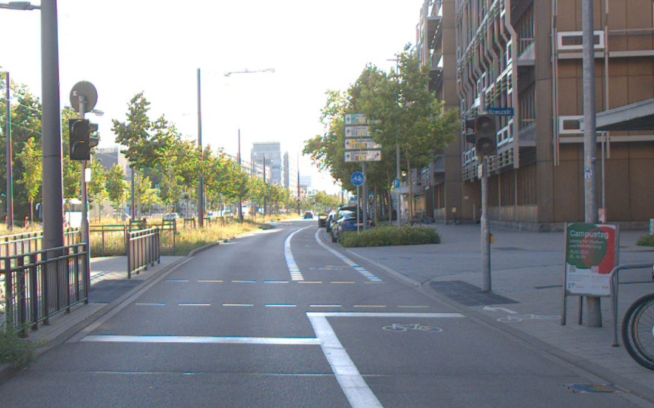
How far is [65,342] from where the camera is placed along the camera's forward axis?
432 inches

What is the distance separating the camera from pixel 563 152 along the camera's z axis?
50956mm

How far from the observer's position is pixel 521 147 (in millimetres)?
54207

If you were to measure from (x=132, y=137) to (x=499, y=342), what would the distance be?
79.5ft

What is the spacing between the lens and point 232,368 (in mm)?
9408

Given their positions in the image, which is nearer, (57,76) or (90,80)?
(57,76)

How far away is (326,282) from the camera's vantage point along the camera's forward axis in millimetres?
20013

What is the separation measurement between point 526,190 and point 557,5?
10022 mm

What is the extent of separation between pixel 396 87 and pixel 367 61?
2180 cm

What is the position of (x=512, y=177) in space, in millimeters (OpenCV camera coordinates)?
(11454, -1572, 61640)

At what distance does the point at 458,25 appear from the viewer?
79.3 m

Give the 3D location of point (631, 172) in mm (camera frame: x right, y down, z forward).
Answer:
(15356, -1527, 50796)

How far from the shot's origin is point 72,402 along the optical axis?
7646 millimetres

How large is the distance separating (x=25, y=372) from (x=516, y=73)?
45.3 metres

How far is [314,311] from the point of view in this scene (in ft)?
47.8

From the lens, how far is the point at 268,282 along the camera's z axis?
2039 centimetres

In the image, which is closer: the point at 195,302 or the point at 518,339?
the point at 518,339

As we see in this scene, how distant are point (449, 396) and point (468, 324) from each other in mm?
5009

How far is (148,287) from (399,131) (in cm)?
3564

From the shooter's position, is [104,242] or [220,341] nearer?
[220,341]

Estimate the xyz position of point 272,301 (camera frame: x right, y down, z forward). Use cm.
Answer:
(-90, 154, 1620)

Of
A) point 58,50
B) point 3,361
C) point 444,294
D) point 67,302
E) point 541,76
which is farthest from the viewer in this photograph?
point 541,76

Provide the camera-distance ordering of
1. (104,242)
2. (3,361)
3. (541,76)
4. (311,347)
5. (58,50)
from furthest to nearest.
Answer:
(541,76)
(104,242)
(58,50)
(311,347)
(3,361)
